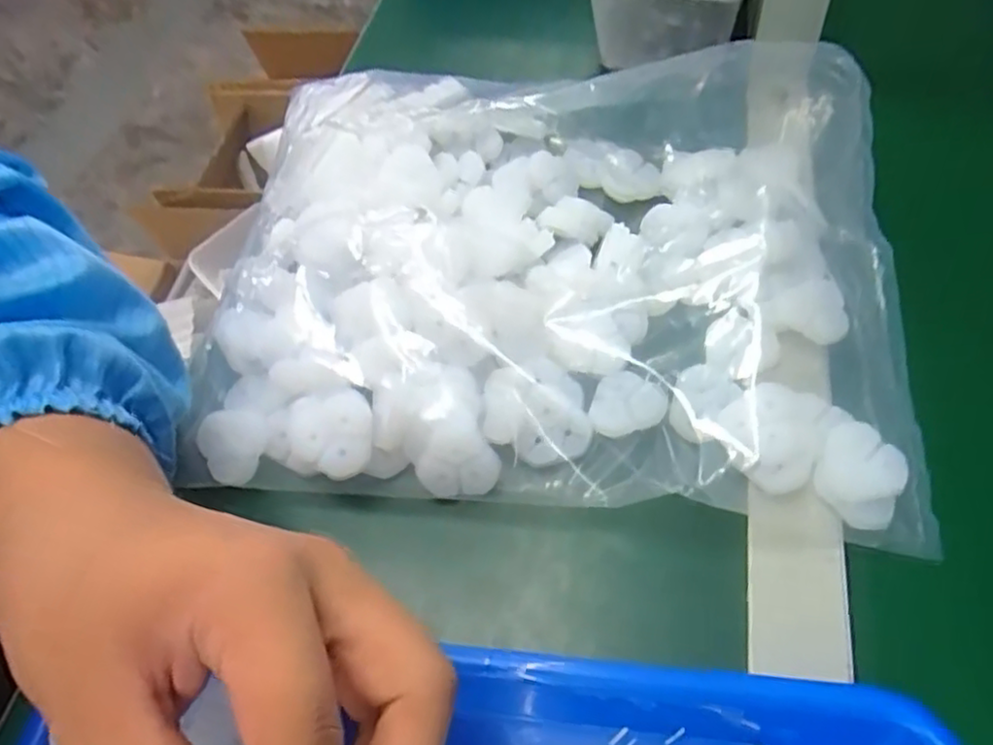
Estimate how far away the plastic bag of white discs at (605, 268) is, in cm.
34.5
